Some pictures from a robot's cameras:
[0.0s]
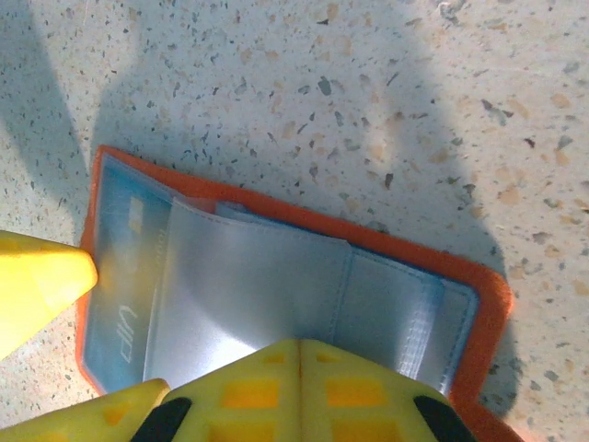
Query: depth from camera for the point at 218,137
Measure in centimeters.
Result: 11.1 cm.
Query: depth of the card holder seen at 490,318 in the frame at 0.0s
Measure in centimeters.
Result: 7.7 cm.
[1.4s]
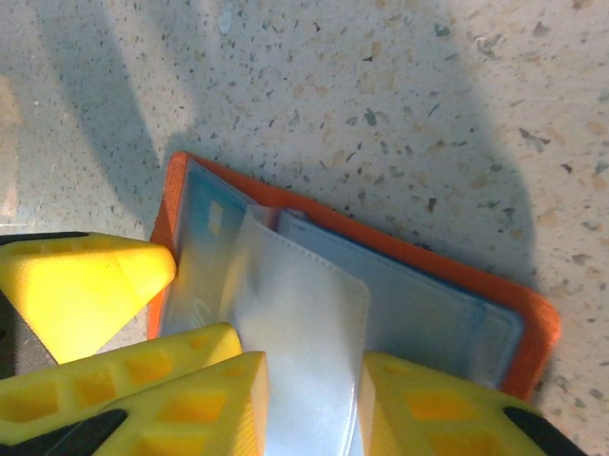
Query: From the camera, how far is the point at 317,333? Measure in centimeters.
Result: 10.2 cm.
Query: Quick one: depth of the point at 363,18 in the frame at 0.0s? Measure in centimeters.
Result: 8.6 cm.
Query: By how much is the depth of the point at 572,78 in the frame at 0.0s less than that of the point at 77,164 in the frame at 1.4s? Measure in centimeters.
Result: 15.3 cm.
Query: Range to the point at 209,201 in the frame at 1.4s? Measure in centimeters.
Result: 14.3 cm.
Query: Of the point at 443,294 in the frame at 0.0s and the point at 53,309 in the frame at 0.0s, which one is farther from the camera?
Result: The point at 53,309 in the frame at 0.0s.
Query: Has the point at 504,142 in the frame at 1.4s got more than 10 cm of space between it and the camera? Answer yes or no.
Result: No.
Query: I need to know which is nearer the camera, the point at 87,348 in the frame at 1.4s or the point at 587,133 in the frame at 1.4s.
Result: The point at 587,133 in the frame at 1.4s.
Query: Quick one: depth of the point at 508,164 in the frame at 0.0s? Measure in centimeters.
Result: 7.4 cm.
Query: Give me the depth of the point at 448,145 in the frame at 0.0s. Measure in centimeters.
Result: 7.9 cm.
